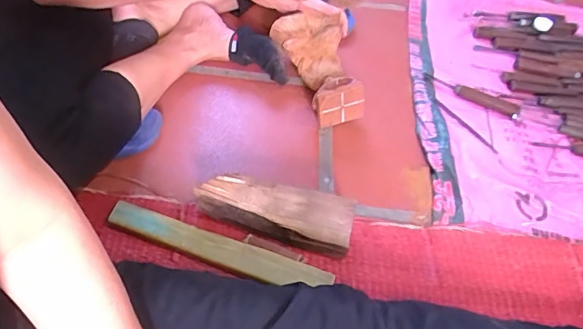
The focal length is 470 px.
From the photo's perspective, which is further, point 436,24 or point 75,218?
point 436,24

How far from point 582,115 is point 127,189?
71.9 cm

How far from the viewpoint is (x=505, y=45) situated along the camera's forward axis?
2.934 feet

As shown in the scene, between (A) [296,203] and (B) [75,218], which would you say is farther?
(A) [296,203]

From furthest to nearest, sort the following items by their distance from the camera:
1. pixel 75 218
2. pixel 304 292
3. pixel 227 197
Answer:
1. pixel 227 197
2. pixel 304 292
3. pixel 75 218

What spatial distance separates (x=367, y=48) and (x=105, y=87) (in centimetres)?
48.2

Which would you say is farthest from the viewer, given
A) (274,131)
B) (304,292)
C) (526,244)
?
(274,131)

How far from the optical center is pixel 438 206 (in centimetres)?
66.2

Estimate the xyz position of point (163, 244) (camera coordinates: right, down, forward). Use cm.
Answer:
(-15.9, 9.9, 56.2)

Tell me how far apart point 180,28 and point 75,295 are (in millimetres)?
523

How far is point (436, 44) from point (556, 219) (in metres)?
0.386

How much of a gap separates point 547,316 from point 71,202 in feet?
1.807

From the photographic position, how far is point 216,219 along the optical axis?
59.9 cm

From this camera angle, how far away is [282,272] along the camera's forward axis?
55.1 cm

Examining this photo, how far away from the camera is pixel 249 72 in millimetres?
771

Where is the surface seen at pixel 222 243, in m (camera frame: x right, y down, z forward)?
(-0.085, 0.097, 0.561)

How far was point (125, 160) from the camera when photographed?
639 millimetres

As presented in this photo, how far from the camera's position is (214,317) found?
407 mm

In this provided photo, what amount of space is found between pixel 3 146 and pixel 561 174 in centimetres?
71.4

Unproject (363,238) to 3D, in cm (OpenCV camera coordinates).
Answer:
(9.2, 9.7, 62.2)

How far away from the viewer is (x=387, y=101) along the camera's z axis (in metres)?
0.801

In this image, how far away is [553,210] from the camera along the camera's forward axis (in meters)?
0.668

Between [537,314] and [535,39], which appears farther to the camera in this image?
[535,39]
